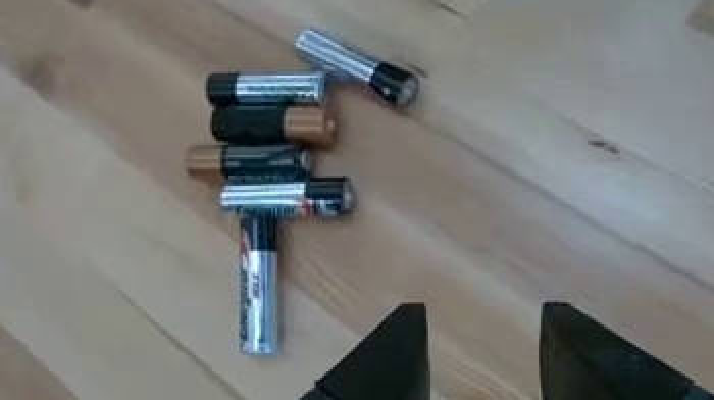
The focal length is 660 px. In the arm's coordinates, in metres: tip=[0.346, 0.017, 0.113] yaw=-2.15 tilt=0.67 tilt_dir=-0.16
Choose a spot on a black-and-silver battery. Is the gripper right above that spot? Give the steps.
Black-and-silver battery: at (351, 66)
Where the gripper would land: (559, 361)
Offset right in the image ≈ -0.068 m
Offset up in the image ≈ 0.108 m
Image right, in the arm's axes = (cos(yaw), sin(yaw)) = (cos(-2.15), sin(-2.15)) = (-0.547, -0.837)
Image up, in the arm's axes = (-sin(yaw), cos(yaw)) = (0.837, -0.547)
Move = offset right × image right + offset up × image up = -0.068 × (-0.547, -0.837) + 0.108 × (0.837, -0.547) = (0.128, -0.002) m
New position = tip + move = (0.346, 0.017) + (0.128, -0.002) = (0.474, 0.015) m
Length of the move = √(0.128² + (-0.002)²) = 0.128 m
Lined up (within 0.02 m)? 0.128 ≥ 0.02, so no
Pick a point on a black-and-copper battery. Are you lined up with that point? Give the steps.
Black-and-copper battery: at (247, 125)
Where the gripper would land: (559, 361)
Offset right in the image ≈ -0.111 m
Offset up in the image ≈ 0.089 m
Image right, in the arm's axes = (cos(yaw), sin(yaw)) = (cos(-2.15), sin(-2.15)) = (-0.547, -0.837)
Image up, in the arm's axes = (-sin(yaw), cos(yaw)) = (0.837, -0.547)
Move = offset right × image right + offset up × image up = -0.111 × (-0.547, -0.837) + 0.089 × (0.837, -0.547) = (0.135, 0.044) m
New position = tip + move = (0.346, 0.017) + (0.135, 0.044) = (0.481, 0.061) m
Length of the move = √(0.135² + 0.044²) = 0.142 m
Lined up (within 0.02 m)? 0.142 ≥ 0.02, so no
